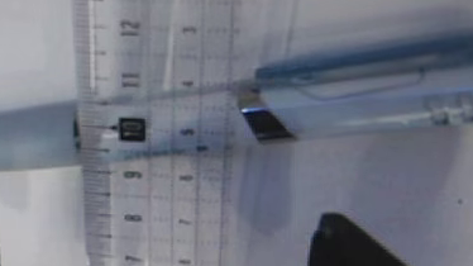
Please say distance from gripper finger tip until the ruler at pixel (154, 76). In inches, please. 1.2
